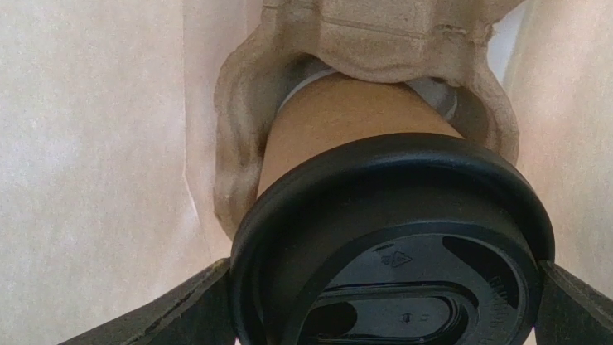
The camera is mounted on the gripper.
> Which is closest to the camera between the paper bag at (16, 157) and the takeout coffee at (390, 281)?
takeout coffee
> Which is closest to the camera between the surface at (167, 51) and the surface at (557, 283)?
surface at (557, 283)
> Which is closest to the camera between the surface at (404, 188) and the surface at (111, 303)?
surface at (404, 188)
